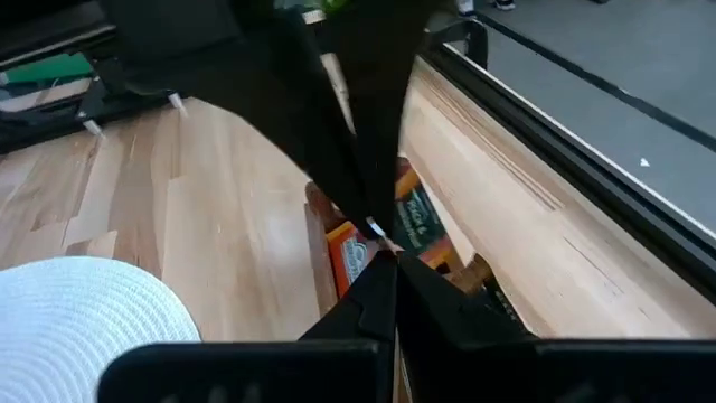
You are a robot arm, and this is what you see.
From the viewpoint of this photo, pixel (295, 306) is 24.1 centimeters away.
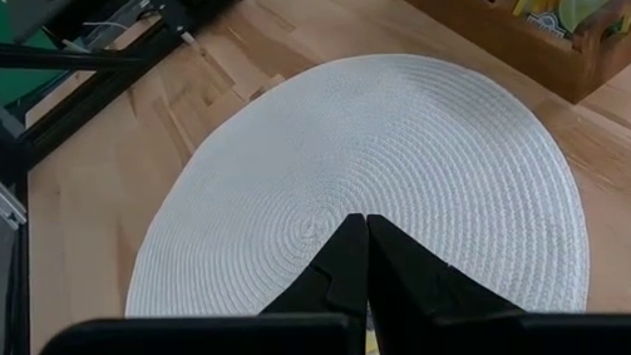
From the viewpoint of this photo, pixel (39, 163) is 60.2 centimeters away.
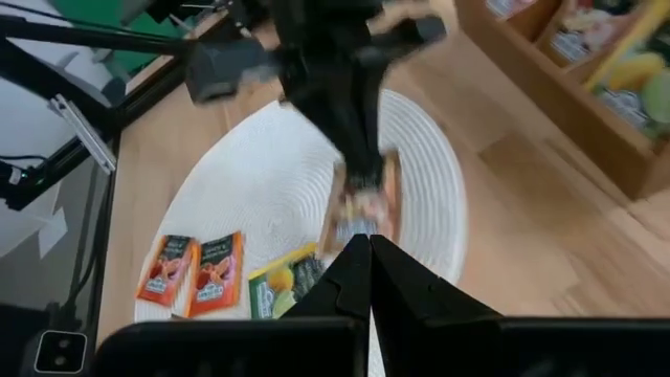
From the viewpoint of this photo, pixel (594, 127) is 20.9 centimeters away.
